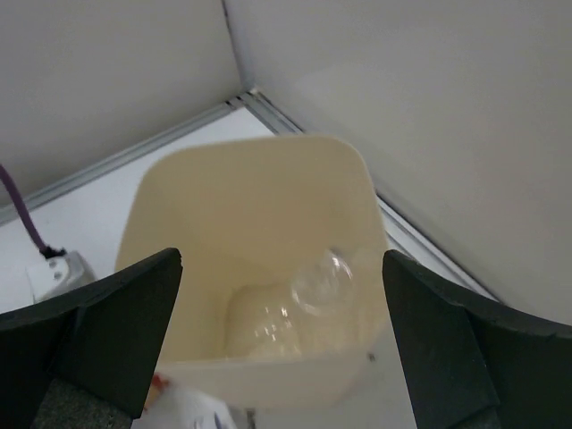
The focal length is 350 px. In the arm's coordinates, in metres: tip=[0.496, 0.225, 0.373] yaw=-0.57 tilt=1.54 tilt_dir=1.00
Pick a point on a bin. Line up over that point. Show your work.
Bin: pixel (248, 209)
Going straight down, the gripper lands at: (305, 400)
Gap right in the image ≈ -0.057 m
Gap up in the image ≈ 0.170 m
Image right, in the arm's axes = (cos(yaw), sin(yaw)) = (cos(-0.57), sin(-0.57)) = (0.842, -0.540)
Image up, in the arm's axes = (-sin(yaw), cos(yaw)) = (0.540, 0.842)
Move = gap right × image right + gap up × image up = -0.057 × (0.842, -0.540) + 0.170 × (0.540, 0.842) = (0.044, 0.174) m
Goal = tip + move = (0.496, 0.225) + (0.044, 0.174) = (0.540, 0.399) m
Distance to move = √(0.044² + 0.174²) = 0.179 m
Lined up before the move (within 0.02 m)? 0.179 ≥ 0.02, so no
